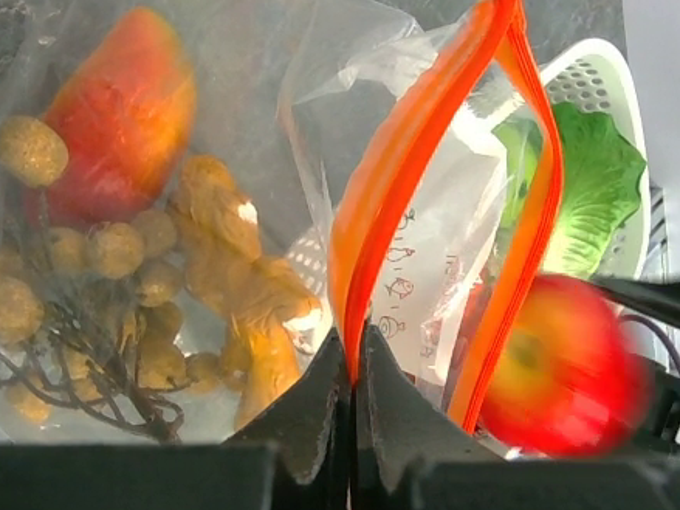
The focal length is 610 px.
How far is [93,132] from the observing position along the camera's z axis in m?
0.29

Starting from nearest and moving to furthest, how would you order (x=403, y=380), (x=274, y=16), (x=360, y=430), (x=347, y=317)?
(x=360, y=430) < (x=403, y=380) < (x=347, y=317) < (x=274, y=16)

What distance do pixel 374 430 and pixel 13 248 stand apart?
0.26m

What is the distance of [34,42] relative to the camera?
0.931 feet

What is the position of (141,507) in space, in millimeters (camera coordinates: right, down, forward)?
(-10, 13, 32)

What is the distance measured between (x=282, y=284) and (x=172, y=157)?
3.58 inches

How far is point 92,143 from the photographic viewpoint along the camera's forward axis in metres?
0.29

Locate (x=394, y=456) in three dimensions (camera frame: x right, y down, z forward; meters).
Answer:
(0.007, 0.025, 0.074)

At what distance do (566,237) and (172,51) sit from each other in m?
0.30

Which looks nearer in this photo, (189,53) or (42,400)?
(42,400)

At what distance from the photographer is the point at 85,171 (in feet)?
0.95

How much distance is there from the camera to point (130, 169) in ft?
0.96

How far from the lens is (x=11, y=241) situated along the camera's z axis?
0.29 metres

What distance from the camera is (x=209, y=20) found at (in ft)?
1.10

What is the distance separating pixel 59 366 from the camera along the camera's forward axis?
0.29m

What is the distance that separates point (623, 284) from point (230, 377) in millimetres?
175

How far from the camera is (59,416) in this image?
0.29 m

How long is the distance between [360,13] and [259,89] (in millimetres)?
92

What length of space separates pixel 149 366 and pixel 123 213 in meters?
0.07

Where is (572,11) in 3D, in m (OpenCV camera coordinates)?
(0.213, -0.223, 0.549)

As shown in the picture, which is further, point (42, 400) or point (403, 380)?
point (42, 400)

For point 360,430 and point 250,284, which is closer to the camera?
point 360,430

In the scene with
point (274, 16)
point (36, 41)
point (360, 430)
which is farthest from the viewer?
point (274, 16)
